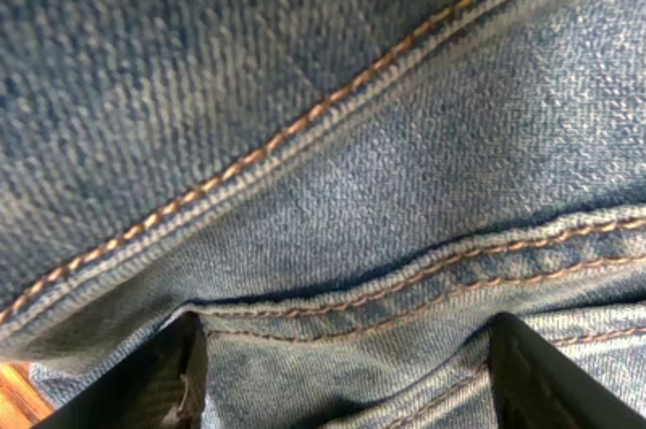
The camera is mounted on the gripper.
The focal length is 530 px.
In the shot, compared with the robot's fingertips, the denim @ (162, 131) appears higher.
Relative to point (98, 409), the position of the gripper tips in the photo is higher.
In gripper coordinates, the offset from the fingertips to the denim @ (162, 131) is 2.3 cm left, 4.5 cm up and 0.9 cm back.
